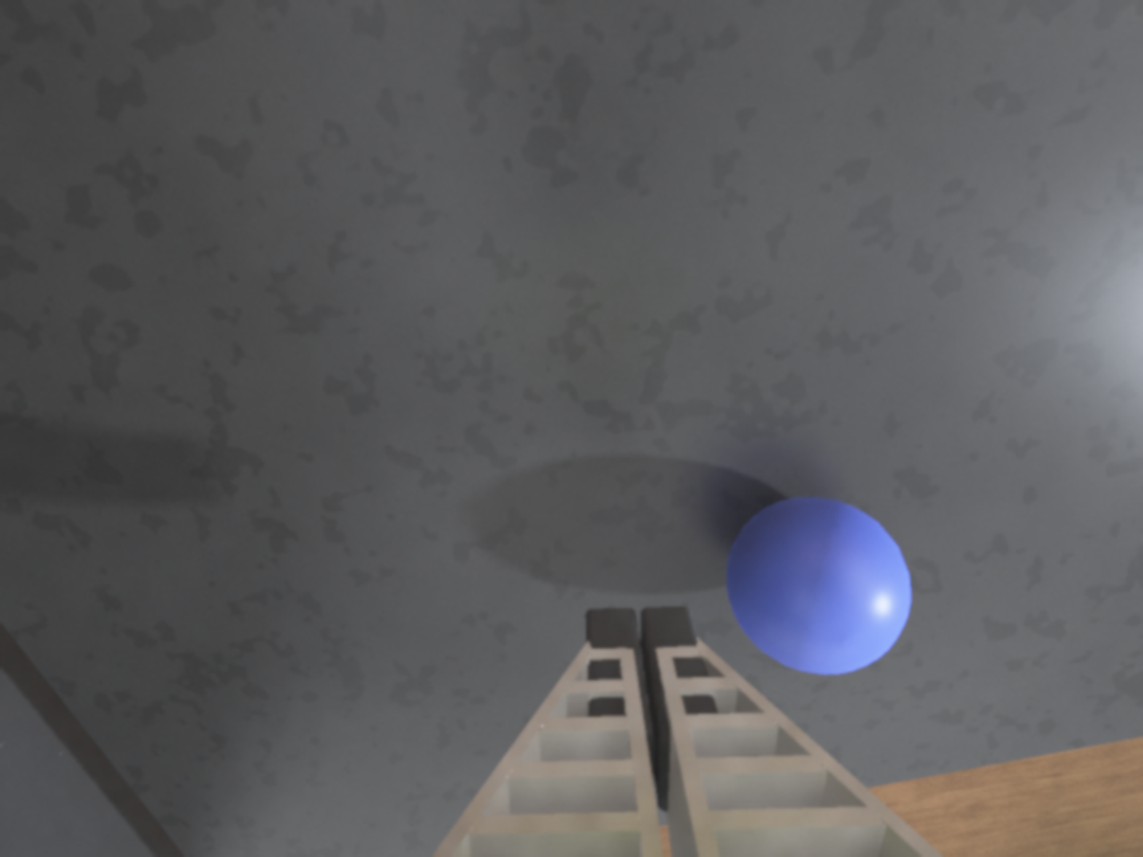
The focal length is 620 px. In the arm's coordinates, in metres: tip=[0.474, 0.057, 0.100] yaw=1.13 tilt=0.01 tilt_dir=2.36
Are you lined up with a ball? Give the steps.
Ball: at (818, 584)
Spot straight below the gripper: (617, 501)
Gap right in the image ≈ 0.041 m
Gap up in the image ≈ 0.000 m
Image right, in the arm's axes = (cos(yaw), sin(yaw)) = (cos(1.13), sin(1.13)) = (0.427, 0.904)
Image up, in the arm's axes = (-sin(yaw), cos(yaw)) = (-0.904, 0.427)
Move = gap right × image right + gap up × image up = 0.041 × (0.427, 0.904) + 0.000 × (-0.904, 0.427) = (0.018, 0.037) m
Goal = tip + move = (0.474, 0.057) + (0.018, 0.037) = (0.492, 0.094) m
Length of the move = √(0.018² + 0.037²) = 0.041 m
Lined up (within 0.02 m)? 0.041 ≥ 0.02, so no
